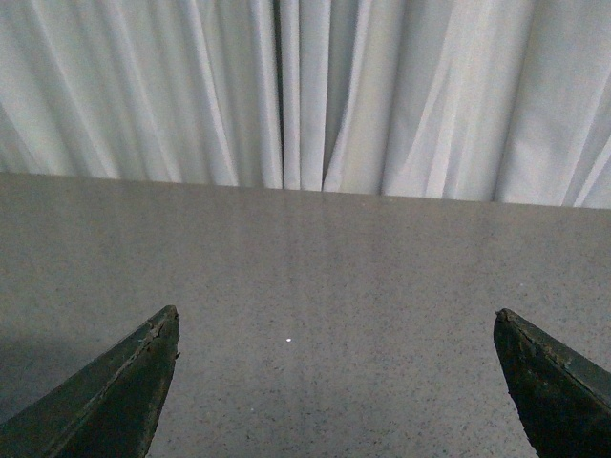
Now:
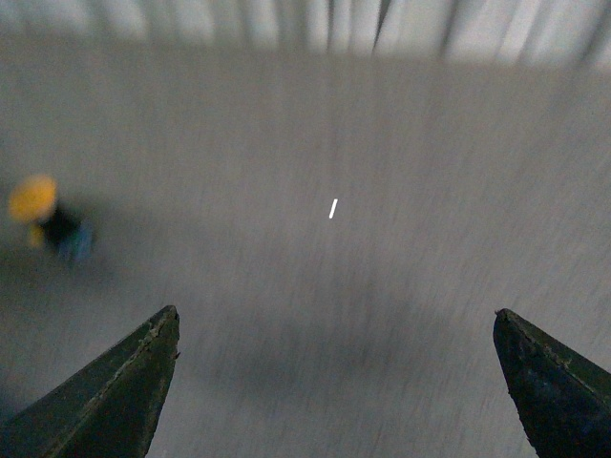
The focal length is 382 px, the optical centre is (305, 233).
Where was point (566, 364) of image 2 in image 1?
on the gripper
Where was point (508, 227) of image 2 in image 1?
[453, 349]
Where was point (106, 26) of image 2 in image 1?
[78, 170]
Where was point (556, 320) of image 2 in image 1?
[509, 441]
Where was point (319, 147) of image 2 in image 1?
[276, 279]
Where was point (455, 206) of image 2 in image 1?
[404, 331]
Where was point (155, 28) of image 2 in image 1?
[124, 172]
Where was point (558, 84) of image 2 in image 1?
[477, 218]
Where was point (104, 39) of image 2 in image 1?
[75, 181]
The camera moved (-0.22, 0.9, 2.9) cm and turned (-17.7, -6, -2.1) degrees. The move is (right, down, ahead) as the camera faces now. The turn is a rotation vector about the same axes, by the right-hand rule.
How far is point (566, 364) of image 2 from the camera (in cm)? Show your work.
Same point in image 1: it moves with the camera, so can't triangulate
Depth by eye ~ 7.7 cm
